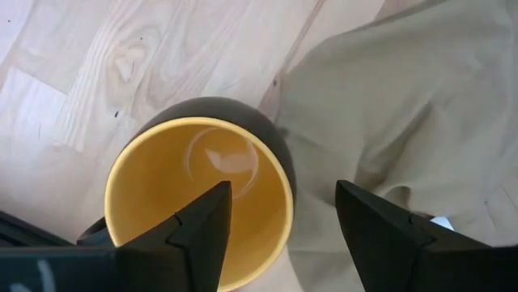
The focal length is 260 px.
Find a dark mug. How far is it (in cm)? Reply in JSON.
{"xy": [209, 142], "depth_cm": 21.0}
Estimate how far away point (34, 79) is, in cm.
20.6
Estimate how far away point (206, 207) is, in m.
0.079
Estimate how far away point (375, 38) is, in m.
0.204
